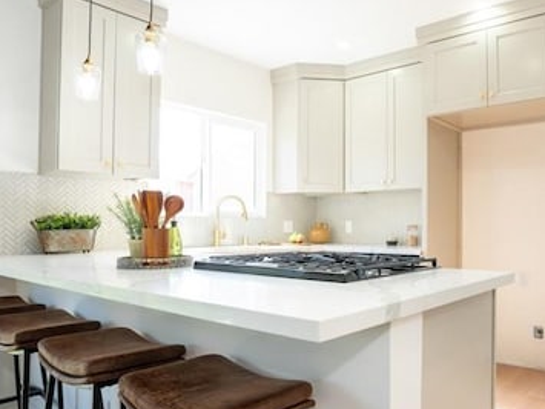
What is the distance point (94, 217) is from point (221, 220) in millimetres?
1178

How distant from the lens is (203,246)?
13.0ft

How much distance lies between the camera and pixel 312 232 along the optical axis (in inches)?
182

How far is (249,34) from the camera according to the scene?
3.77 metres

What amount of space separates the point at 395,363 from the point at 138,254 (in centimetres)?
121

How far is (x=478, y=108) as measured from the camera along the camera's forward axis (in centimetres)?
311

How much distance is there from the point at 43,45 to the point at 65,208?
101 cm

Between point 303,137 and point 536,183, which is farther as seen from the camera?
point 303,137

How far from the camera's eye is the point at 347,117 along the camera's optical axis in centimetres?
430

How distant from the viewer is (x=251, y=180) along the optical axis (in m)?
4.49

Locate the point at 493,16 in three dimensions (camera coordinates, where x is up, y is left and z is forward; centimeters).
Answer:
(127, -149, 302)

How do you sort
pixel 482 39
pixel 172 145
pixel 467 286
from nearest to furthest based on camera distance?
pixel 467 286 → pixel 482 39 → pixel 172 145

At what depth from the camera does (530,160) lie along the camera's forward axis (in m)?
3.44

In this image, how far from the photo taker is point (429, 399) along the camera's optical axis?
125 cm

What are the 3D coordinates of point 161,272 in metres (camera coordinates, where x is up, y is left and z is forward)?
(-0.25, 0.38, 1.76)

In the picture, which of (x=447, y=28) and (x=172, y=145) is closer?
(x=447, y=28)

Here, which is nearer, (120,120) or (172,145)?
(120,120)

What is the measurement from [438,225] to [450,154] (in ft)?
2.13

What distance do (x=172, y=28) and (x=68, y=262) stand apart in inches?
84.1

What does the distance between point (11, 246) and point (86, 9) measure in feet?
4.89

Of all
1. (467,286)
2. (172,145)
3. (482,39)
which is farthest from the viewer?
(172,145)

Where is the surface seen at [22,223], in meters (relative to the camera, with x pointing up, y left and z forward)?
(-0.13, 1.47, 3.12)

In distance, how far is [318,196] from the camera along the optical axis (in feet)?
15.9
